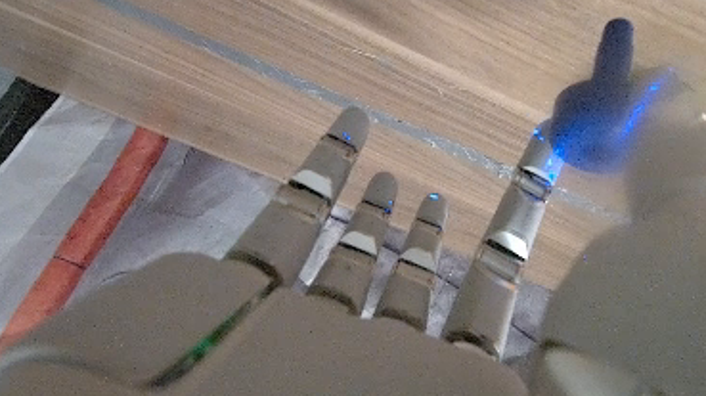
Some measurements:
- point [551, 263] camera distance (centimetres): 48
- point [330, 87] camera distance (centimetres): 34
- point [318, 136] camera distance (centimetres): 42
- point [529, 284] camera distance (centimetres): 58
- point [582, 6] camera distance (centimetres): 19
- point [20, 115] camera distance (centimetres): 60
